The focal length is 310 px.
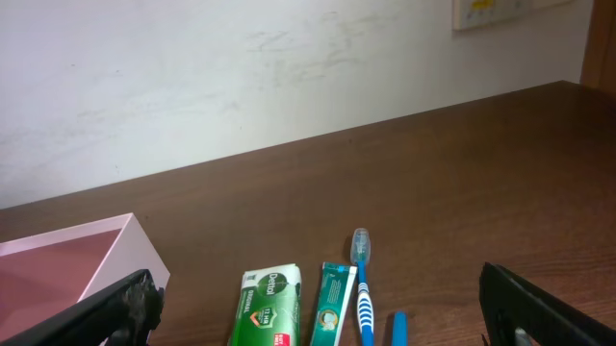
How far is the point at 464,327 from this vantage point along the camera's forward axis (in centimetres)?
24.1

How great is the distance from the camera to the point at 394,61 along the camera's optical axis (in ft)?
1.890

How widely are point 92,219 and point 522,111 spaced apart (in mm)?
757

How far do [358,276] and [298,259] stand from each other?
0.071 metres

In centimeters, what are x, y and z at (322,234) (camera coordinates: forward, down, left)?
(37.0, 7.5, -2.1)

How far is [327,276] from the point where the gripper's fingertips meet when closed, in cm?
21.5

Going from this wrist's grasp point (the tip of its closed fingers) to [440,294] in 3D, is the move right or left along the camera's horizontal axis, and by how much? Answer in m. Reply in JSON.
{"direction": "right", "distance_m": 0.118}

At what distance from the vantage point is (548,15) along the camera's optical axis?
56.6cm

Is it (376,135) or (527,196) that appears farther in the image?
(376,135)

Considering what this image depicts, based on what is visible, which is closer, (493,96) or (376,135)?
(376,135)

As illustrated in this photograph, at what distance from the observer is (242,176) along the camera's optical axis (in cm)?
54.2

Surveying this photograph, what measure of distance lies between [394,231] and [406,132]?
266 millimetres

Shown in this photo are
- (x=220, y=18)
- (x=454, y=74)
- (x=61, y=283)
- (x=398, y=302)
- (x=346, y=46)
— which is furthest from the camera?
(x=454, y=74)

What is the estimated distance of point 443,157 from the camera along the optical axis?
465mm

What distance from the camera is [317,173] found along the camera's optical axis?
0.498 meters

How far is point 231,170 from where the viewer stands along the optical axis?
1.881 feet

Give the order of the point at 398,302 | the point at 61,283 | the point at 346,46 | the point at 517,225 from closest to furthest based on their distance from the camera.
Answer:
1. the point at 398,302
2. the point at 517,225
3. the point at 61,283
4. the point at 346,46

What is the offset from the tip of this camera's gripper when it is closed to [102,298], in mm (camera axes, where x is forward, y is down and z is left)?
(-22, -5, 48)

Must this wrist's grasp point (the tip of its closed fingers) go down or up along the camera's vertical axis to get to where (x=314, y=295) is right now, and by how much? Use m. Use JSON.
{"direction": "down", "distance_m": 0.083}

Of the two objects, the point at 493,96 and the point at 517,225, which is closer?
the point at 517,225

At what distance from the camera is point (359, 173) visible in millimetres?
472

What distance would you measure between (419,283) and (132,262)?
0.891 feet

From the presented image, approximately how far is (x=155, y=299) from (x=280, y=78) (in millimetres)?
523

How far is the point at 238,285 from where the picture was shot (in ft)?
1.076

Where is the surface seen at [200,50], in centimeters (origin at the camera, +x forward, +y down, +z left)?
(53.8, -21.1, 18.1)

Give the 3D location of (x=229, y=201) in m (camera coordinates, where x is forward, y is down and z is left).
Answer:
(0.480, 0.045, 0.116)

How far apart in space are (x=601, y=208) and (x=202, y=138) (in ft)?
1.944
